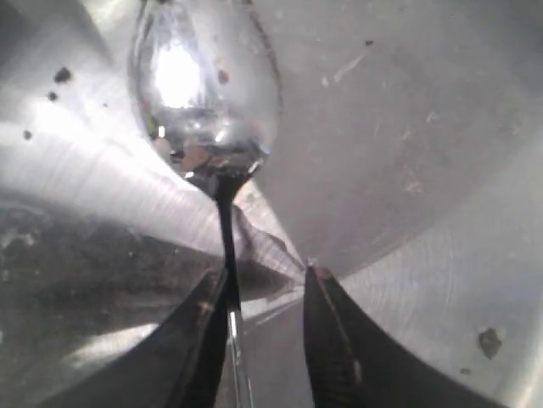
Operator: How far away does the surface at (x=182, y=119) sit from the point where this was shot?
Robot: Around 104 mm.
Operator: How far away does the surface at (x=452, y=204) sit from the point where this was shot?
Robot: Around 147 mm.
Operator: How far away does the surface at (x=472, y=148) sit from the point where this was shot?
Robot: Around 147 mm.
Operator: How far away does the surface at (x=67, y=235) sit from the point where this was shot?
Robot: Around 111 mm.
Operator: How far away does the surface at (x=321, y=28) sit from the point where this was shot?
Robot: Around 124 mm.
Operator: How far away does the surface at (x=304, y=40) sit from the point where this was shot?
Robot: Around 122 mm.
